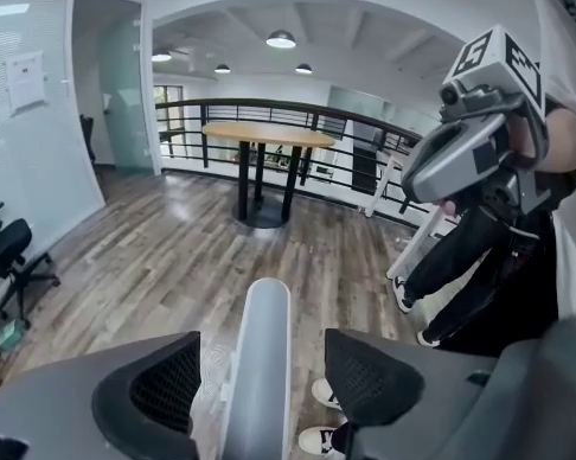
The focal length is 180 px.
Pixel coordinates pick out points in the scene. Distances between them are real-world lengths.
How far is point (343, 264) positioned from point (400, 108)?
7814mm

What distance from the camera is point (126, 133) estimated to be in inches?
68.32

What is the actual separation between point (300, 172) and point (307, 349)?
1.935m

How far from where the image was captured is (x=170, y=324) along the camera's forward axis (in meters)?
0.720

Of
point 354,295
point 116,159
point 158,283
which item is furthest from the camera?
point 116,159

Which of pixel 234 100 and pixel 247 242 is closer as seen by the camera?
pixel 247 242

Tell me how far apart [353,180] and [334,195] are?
18.12 inches

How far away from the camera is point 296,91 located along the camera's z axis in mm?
5961

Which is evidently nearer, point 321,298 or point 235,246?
point 321,298

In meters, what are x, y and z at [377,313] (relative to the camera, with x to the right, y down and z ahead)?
(0.577, 0.513, 1.020)

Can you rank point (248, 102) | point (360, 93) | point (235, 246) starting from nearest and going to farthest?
point (235, 246), point (248, 102), point (360, 93)

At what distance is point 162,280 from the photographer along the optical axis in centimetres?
90.7

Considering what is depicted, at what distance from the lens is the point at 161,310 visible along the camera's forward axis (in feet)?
2.507

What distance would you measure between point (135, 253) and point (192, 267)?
49.3 centimetres

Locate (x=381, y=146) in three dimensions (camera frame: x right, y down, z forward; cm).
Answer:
(103.4, -92.2, 182.8)

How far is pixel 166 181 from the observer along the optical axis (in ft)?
6.384

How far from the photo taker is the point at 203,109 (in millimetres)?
1842

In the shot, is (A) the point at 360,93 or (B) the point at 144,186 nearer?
(B) the point at 144,186

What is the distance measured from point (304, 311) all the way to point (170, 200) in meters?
1.658

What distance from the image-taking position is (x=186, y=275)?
3.196ft

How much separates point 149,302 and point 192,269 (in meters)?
0.332

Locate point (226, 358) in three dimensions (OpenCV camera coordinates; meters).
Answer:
(-0.268, 0.594, 0.671)

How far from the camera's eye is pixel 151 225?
126.9cm
